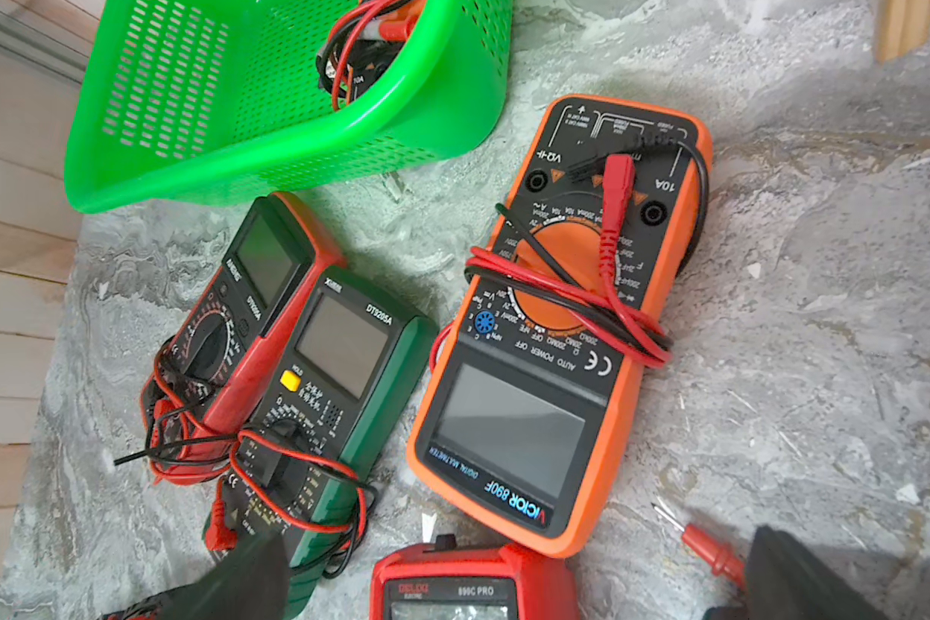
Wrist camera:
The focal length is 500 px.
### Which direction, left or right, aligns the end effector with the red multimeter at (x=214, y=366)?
left

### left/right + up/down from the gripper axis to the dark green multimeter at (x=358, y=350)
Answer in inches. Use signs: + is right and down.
-4, 3

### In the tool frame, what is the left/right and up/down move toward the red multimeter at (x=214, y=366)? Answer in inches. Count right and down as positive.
-8, 4

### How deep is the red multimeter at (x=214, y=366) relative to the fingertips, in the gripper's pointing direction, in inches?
8

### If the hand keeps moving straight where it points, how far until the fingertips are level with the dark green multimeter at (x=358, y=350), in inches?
7

